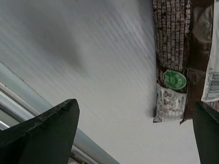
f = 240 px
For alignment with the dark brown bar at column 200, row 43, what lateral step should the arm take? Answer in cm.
3.8 to the right
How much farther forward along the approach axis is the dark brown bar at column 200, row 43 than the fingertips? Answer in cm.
1.5
